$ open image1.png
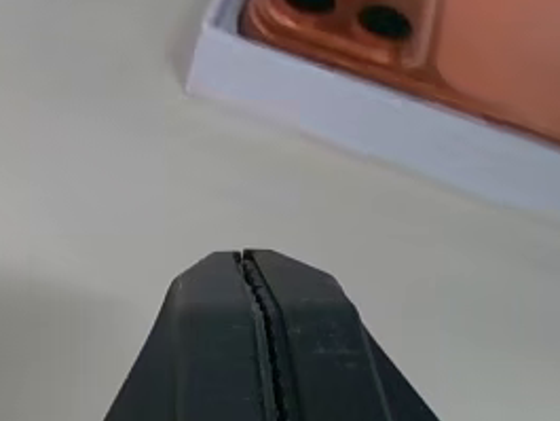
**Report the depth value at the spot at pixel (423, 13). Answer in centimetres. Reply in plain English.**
It's 21.3 cm away.

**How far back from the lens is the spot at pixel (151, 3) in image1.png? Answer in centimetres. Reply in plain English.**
It's 22.2 cm away.

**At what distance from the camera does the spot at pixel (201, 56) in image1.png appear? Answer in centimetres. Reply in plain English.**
Roughly 19.8 cm from the viewpoint.

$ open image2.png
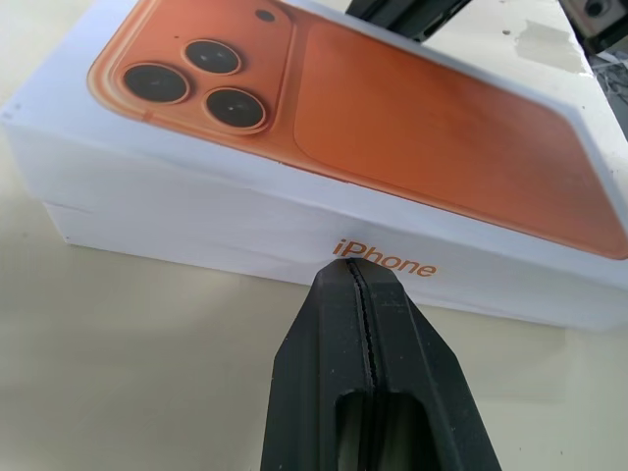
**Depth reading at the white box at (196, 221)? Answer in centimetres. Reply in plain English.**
I'd estimate 9.2 cm.

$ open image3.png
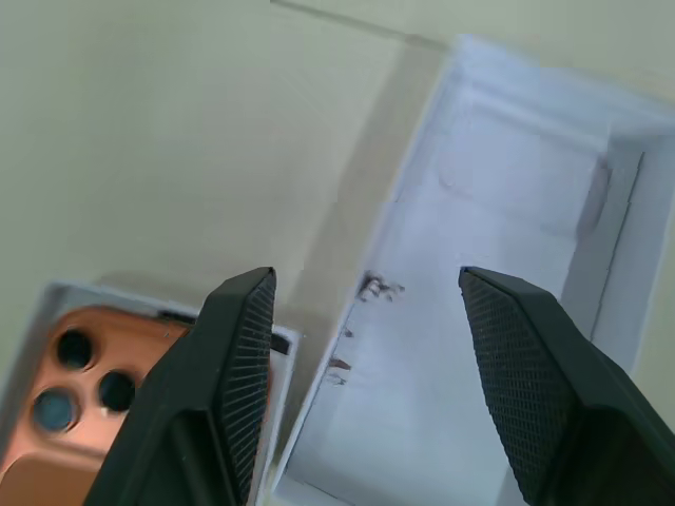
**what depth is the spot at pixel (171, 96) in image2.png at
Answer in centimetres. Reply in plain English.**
The camera is 8.6 cm from the spot at pixel (171, 96) in image2.png.

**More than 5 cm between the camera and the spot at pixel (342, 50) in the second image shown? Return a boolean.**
True

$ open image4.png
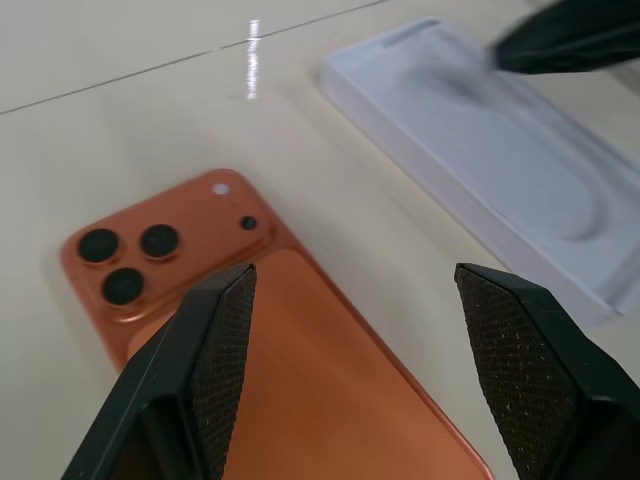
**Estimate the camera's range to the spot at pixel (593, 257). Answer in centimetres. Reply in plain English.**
19.1 cm, roughly.

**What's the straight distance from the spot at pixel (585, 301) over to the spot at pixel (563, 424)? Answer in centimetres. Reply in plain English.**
It's about 14.5 cm.

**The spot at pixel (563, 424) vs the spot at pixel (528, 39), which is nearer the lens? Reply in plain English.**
It looks like the spot at pixel (563, 424) is nearer.

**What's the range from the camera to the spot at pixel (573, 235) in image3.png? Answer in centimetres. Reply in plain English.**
The depth is 18.4 cm.

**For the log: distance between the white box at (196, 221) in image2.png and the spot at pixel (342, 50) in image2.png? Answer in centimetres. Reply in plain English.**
It's about 7.4 cm.

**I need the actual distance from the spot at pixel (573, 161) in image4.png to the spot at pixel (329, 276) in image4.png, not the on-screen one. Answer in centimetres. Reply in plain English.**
Straight line: 16.5 cm.

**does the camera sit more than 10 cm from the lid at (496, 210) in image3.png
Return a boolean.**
True

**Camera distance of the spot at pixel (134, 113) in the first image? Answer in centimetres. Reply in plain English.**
19.6 cm from the camera.

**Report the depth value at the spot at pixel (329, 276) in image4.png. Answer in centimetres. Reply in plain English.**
Approximately 16.5 cm.

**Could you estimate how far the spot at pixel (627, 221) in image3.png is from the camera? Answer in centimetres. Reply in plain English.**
Somewhere near 18.6 cm.

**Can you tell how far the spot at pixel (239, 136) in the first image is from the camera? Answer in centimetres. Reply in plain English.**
About 20.1 cm.

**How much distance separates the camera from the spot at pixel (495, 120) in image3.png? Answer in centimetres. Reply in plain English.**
That's 19.7 cm.

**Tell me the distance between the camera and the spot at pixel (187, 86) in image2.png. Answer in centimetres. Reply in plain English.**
About 9.0 cm from the camera.

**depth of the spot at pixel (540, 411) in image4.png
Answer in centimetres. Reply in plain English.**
Maybe 6.4 cm.

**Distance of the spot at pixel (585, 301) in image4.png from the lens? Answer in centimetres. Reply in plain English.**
Roughly 17.7 cm.

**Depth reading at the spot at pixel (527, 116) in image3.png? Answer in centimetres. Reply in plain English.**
Around 19.8 cm.

